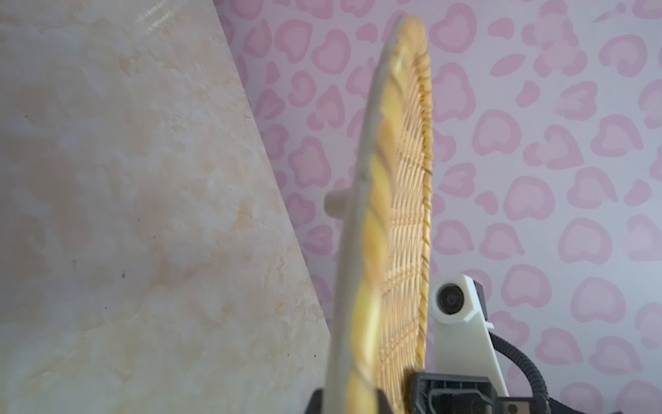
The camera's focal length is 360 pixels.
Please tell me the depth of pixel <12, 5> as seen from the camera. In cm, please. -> 30.1 centimeters
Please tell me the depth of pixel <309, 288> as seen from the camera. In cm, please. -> 57.9 centimeters
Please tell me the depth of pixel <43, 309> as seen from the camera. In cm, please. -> 24.7 centimeters
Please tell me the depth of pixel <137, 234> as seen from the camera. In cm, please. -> 33.0 centimeters
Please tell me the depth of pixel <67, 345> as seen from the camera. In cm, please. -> 25.2 centimeters
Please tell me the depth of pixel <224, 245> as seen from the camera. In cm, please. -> 43.1 centimeters
